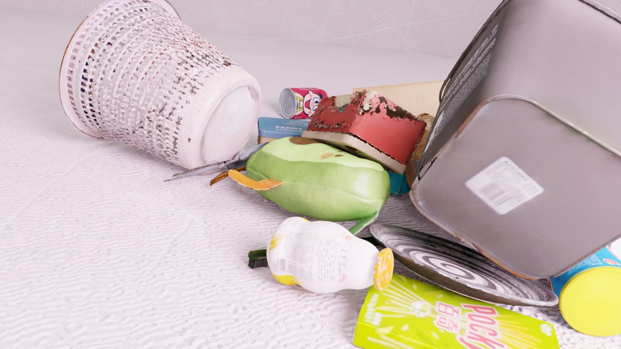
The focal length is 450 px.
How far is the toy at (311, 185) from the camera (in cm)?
53.0
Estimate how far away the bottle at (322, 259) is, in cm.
39.1
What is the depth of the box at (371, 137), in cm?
55.1
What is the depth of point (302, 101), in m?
0.924
